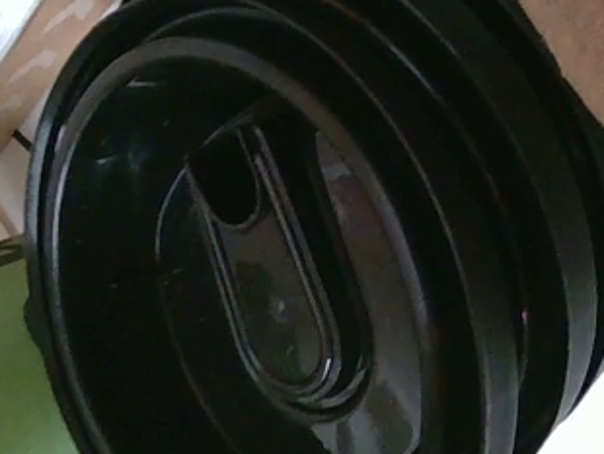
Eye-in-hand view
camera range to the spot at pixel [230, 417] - 0.136 meters
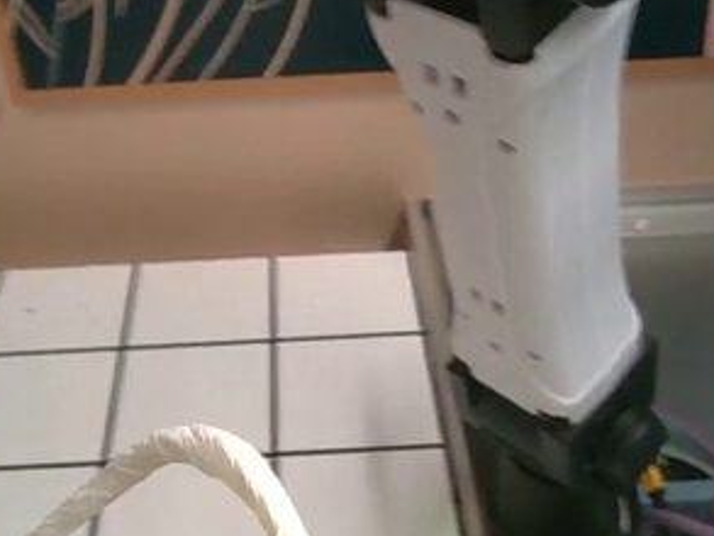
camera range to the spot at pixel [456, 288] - 0.367 meters
